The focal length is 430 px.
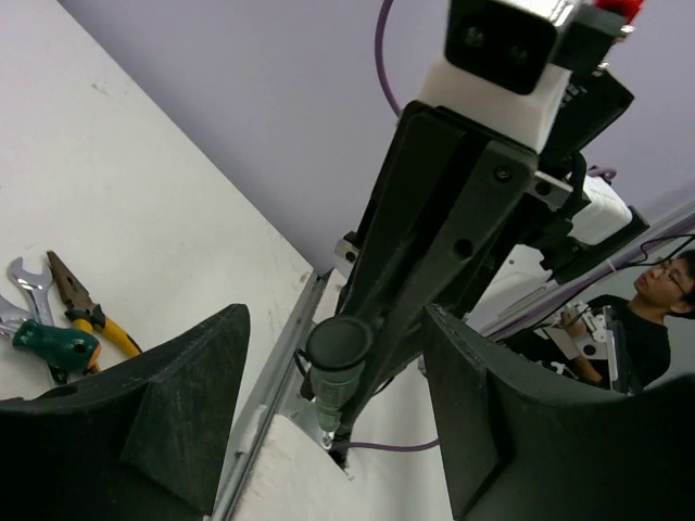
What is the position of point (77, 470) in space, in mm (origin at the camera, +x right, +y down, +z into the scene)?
(-39, 29, 60)

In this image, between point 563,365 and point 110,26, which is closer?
point 110,26

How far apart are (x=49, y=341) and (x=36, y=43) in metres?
0.479

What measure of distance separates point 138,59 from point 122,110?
163 millimetres

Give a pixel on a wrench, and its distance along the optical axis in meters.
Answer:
(27,278), 0.375 meters

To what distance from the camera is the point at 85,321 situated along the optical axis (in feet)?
1.251

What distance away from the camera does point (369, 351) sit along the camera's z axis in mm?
168

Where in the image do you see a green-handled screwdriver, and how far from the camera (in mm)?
(53, 344), 332 mm

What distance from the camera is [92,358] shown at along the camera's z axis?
349 millimetres

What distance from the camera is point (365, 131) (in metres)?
0.738

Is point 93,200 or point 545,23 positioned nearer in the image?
point 545,23

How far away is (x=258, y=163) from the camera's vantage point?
0.783m

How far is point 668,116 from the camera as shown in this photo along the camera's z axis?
2.085ft

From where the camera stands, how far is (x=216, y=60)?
2.365 ft

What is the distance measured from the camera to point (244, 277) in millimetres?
633

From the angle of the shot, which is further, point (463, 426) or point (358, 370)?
point (358, 370)

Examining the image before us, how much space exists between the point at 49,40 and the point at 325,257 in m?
0.546

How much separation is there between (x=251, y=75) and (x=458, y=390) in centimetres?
74.5

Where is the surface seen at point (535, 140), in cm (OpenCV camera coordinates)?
(6.6, -4.5, 15.0)
